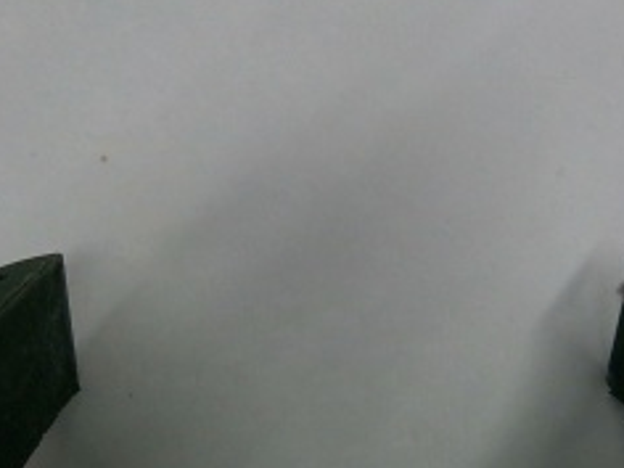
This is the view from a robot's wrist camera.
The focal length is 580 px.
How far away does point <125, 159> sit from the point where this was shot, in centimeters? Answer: 11 cm
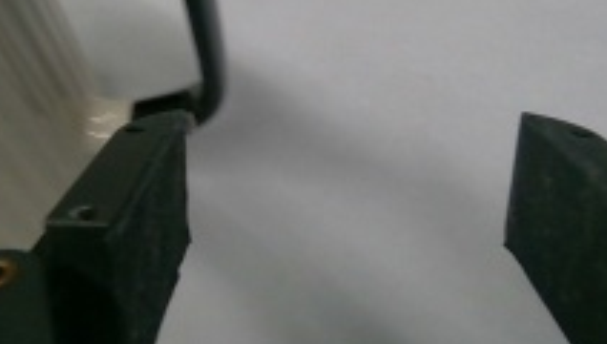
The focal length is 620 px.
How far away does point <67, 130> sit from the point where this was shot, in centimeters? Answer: 14 cm
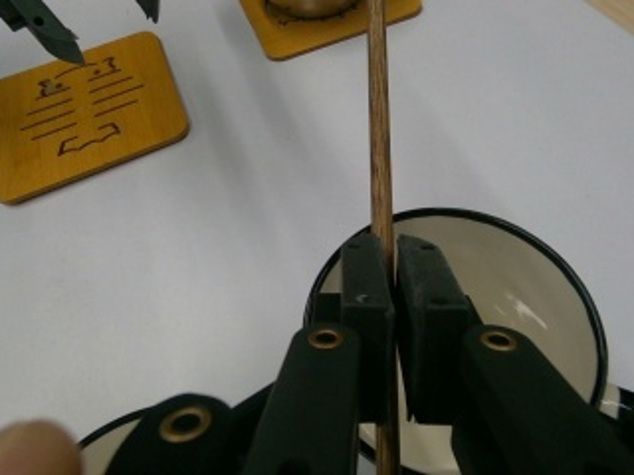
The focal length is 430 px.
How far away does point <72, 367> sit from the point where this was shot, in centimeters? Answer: 24 cm
